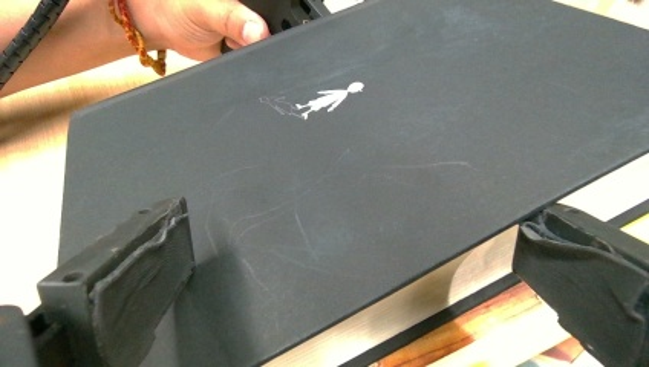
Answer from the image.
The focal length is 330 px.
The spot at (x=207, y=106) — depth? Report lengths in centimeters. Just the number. 15.8
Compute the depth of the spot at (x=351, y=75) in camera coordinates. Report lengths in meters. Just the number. 0.153
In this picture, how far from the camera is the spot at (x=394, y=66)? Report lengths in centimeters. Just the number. 15.1
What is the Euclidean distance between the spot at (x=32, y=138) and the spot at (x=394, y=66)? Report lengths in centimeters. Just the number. 32.1
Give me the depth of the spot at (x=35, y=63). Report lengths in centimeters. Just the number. 24.2
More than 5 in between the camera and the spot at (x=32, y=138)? Yep
